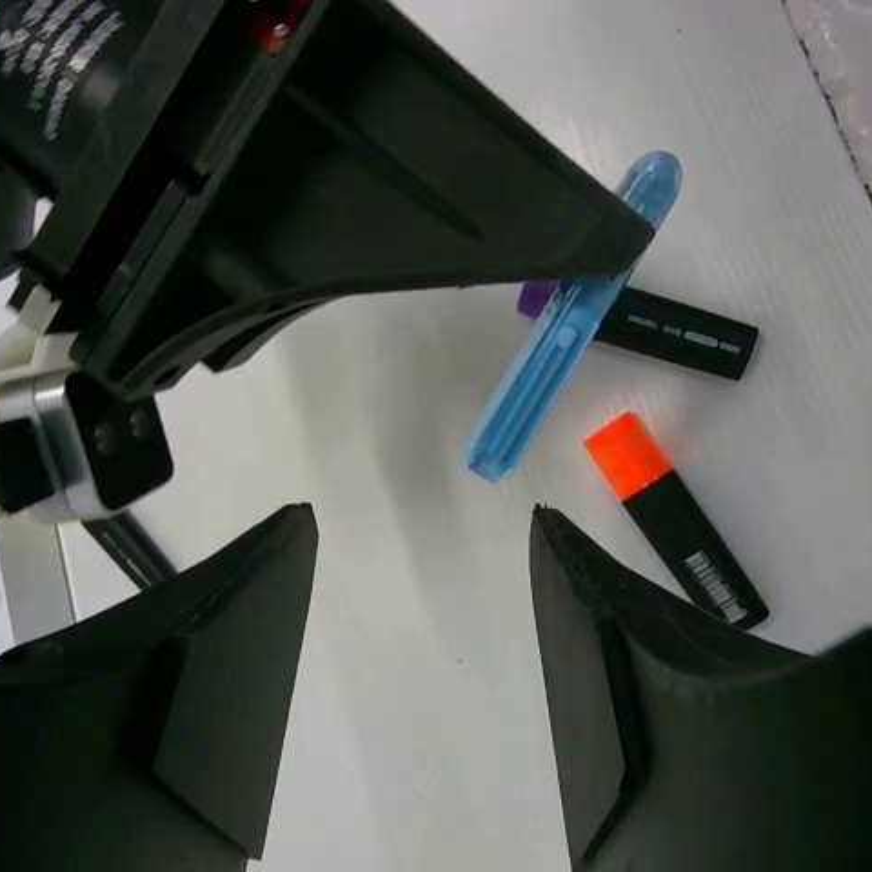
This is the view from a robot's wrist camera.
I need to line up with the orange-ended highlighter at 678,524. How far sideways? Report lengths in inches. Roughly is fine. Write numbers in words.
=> Right by four inches.
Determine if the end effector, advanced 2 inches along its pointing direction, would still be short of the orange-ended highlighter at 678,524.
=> Yes.
